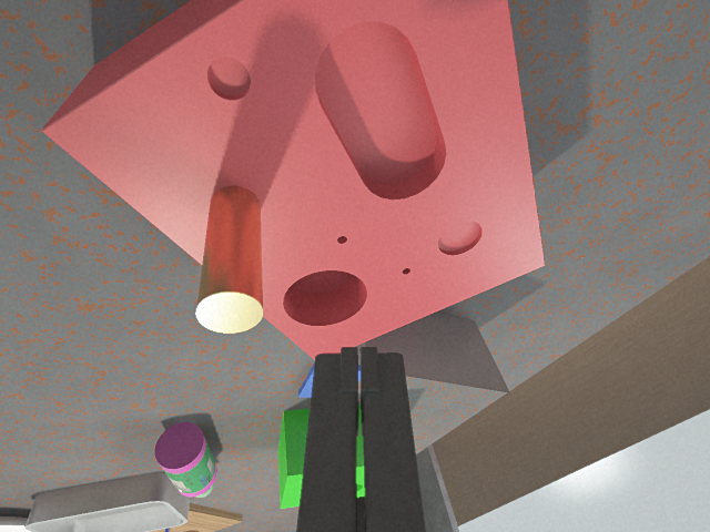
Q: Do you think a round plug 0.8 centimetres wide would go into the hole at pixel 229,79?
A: yes
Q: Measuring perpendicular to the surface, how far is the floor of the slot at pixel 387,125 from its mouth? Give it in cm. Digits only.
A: 1.4
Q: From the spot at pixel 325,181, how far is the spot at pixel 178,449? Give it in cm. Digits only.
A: 39.3
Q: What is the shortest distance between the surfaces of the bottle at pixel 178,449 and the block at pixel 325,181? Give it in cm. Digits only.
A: 24.0
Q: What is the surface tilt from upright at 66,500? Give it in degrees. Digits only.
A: 0
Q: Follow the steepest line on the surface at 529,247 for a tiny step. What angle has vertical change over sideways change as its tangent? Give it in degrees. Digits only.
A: 0
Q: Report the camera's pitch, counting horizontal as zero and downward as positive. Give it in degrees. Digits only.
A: 44
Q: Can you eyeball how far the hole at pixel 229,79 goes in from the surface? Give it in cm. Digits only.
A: 0.4
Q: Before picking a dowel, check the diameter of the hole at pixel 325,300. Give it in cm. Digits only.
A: 5.1
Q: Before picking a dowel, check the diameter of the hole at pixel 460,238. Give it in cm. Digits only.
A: 2.6
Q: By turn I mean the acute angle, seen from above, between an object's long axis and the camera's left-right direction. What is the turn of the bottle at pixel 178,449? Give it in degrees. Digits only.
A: 85
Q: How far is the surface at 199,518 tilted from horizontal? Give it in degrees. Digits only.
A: 2
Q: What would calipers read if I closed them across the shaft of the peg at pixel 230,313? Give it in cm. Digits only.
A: 2.2
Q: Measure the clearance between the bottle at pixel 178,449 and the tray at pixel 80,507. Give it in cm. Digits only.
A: 3.4
